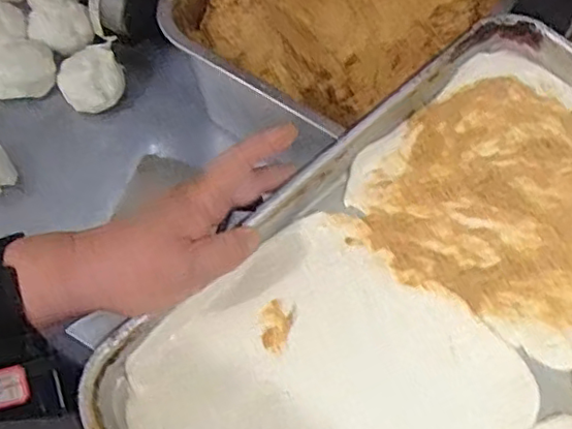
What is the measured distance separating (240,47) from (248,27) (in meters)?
0.019

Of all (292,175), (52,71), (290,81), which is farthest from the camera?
(52,71)

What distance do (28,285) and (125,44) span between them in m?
0.447

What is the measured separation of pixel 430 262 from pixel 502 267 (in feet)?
0.149

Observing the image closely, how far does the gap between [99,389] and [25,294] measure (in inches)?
2.62

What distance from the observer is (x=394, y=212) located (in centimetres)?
41.4

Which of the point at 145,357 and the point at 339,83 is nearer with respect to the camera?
the point at 145,357

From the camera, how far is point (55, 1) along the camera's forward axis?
0.724 m

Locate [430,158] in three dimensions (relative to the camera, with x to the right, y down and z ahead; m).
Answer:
(0.099, -0.038, 0.435)

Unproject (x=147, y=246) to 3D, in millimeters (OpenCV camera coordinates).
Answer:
(-75, 17, 349)

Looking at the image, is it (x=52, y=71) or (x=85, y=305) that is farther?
(x=52, y=71)

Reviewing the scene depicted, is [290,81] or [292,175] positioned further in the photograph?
[290,81]

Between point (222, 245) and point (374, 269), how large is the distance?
9.7 centimetres

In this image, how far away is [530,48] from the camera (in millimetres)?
469

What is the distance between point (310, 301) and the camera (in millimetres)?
389

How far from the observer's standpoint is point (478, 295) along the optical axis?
38.8 cm

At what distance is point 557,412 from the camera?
1.176 ft

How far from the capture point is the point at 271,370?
0.373 meters

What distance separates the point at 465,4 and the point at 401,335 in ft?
1.245

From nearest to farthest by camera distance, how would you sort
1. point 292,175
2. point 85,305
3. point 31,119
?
1. point 85,305
2. point 292,175
3. point 31,119

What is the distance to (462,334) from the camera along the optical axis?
0.378 m

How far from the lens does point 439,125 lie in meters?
0.448

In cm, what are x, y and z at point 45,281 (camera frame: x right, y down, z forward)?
(-12.9, 3.6, 34.8)
